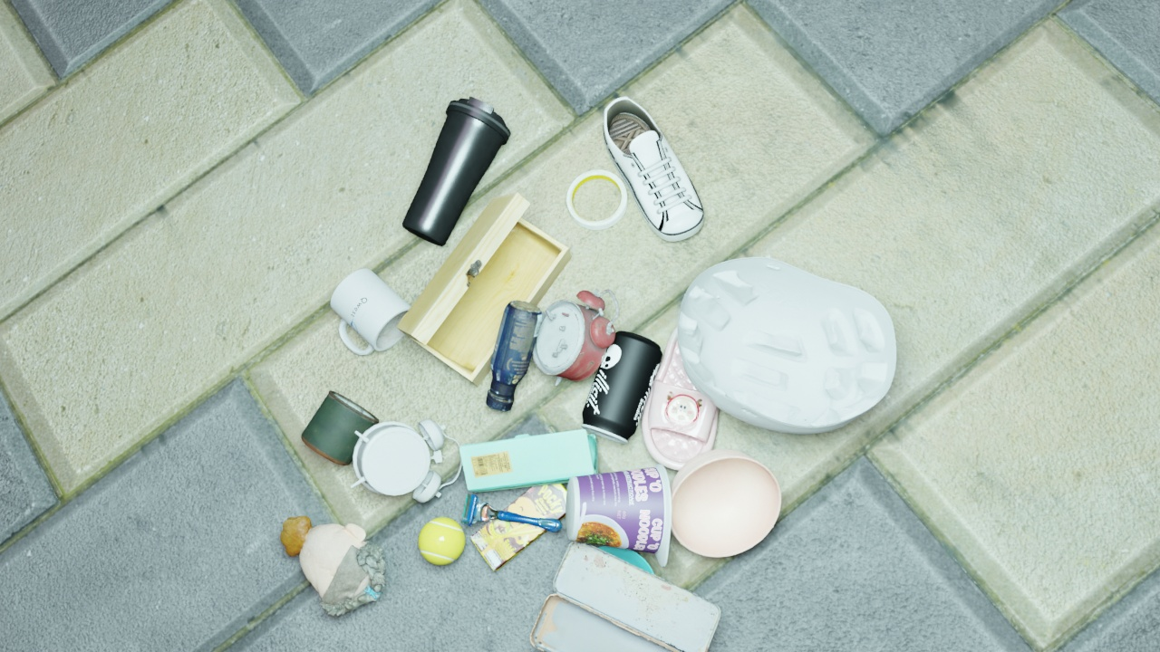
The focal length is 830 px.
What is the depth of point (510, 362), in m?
1.17
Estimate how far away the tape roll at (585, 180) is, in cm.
128.8
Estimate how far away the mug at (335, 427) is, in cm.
122.2
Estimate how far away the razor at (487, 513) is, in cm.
115.6
